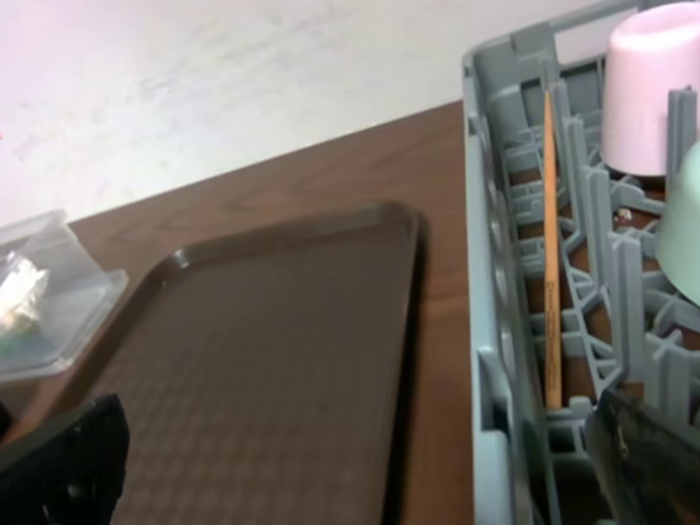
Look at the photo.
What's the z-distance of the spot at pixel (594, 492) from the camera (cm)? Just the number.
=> 19.8
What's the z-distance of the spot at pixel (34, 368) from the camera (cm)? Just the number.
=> 45.8
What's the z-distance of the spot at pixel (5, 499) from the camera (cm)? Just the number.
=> 6.4
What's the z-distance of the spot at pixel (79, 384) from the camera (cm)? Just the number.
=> 40.8
